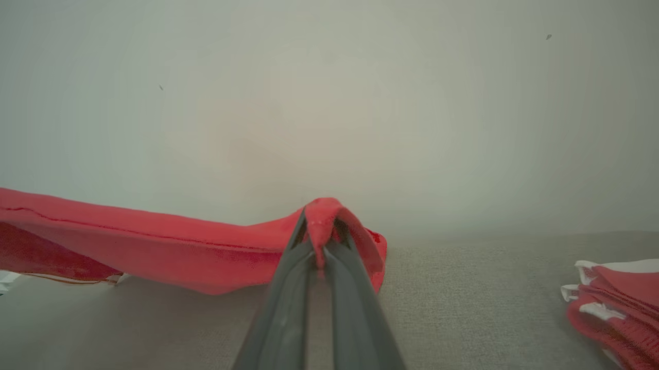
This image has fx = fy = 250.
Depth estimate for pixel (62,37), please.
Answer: The camera is 398 mm from pixel (62,37).
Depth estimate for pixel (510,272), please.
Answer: The camera is 256 mm from pixel (510,272).
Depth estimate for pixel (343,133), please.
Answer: The camera is 415 mm from pixel (343,133).
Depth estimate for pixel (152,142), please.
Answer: The camera is 469 mm from pixel (152,142).
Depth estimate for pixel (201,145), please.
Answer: The camera is 457 mm from pixel (201,145).
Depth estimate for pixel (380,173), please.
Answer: The camera is 440 mm from pixel (380,173).
